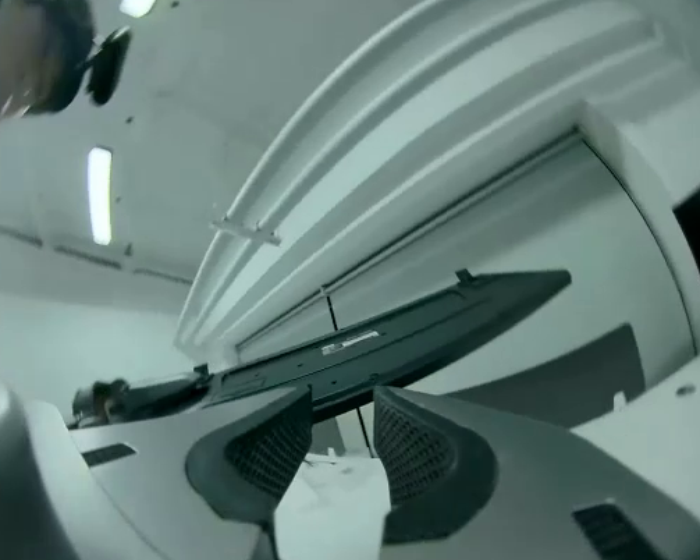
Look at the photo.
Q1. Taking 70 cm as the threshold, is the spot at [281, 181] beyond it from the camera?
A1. yep

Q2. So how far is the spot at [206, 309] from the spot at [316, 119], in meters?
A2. Around 2.210 m, point to point.

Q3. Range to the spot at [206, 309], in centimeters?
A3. Estimated at 205.5 cm.

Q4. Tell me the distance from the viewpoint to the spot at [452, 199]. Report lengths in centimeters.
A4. It's 105.5 cm away.

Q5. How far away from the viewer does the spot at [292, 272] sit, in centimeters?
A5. Roughly 156.6 cm from the viewpoint.

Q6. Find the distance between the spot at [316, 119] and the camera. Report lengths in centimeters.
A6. I'd say 76.5 cm.

